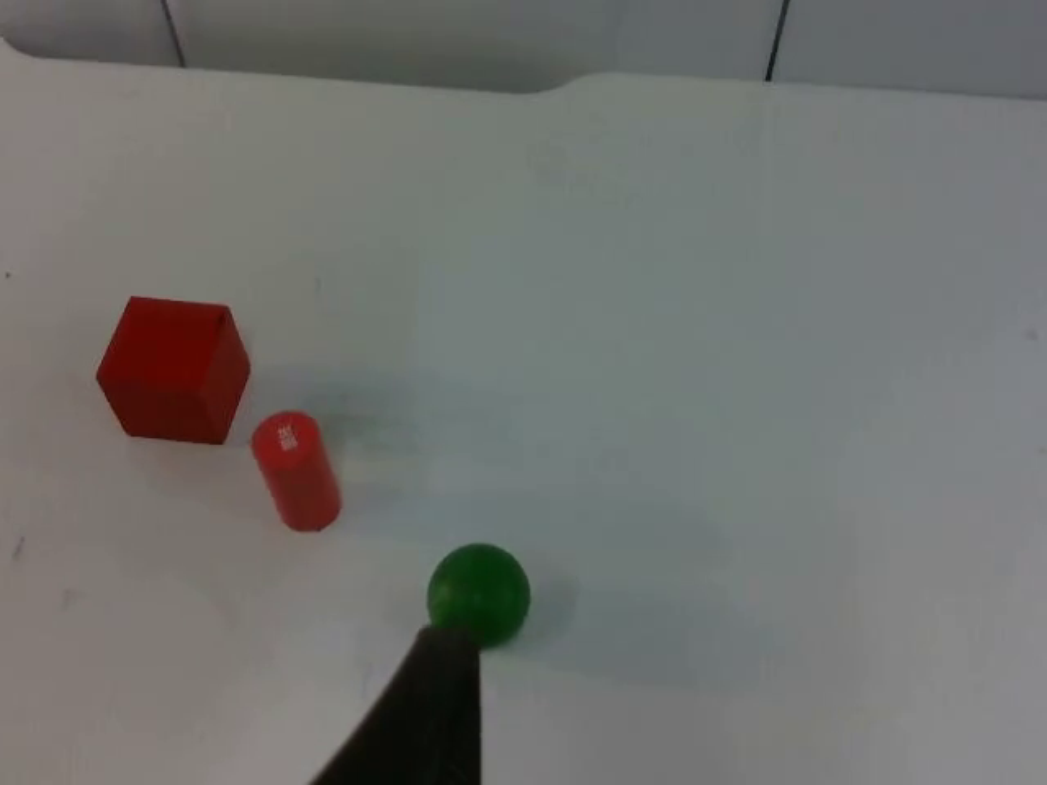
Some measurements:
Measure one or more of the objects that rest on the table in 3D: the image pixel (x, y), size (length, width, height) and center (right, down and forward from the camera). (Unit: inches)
1. red cylinder: [290, 455]; [1.1, 1.0, 2.4]; [-3.9, 1.5, 17.5] in
2. red cube: [167, 370]; [2.0, 1.9, 2.1]; [-6.4, -0.2, 19.0] in

